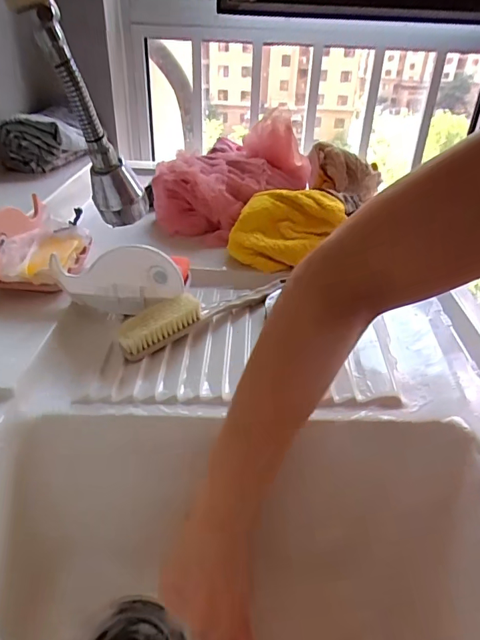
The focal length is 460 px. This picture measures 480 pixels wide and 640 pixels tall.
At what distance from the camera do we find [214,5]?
2.599ft

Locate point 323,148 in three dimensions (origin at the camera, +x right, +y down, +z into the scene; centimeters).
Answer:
(14.3, -29.5, 79.0)

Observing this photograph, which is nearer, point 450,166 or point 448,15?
point 450,166

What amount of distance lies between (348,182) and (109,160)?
0.524m

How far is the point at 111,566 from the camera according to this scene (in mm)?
453

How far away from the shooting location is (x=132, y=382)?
44.3 cm

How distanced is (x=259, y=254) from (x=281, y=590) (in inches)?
15.08

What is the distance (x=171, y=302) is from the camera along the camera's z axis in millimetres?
483

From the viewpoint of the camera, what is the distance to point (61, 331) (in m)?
0.475

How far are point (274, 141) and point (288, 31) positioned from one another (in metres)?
0.286

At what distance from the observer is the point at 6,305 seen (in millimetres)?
496

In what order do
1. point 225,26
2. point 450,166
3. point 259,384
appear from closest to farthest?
1. point 450,166
2. point 259,384
3. point 225,26

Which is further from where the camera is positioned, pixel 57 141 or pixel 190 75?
pixel 190 75

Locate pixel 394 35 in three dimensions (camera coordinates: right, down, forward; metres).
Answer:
(0.293, -0.542, 0.873)

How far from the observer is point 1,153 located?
0.759 metres

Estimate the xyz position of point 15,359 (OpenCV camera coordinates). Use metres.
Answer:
(-0.217, 0.038, 0.442)

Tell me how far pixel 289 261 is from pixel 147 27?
0.662 meters

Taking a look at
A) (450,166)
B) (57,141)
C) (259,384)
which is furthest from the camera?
(57,141)

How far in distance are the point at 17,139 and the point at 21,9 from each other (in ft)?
1.780

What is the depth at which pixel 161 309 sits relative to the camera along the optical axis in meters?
0.474

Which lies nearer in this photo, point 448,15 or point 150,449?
point 150,449

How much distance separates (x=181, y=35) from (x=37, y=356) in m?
0.823

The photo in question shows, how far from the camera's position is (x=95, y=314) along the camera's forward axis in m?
0.523
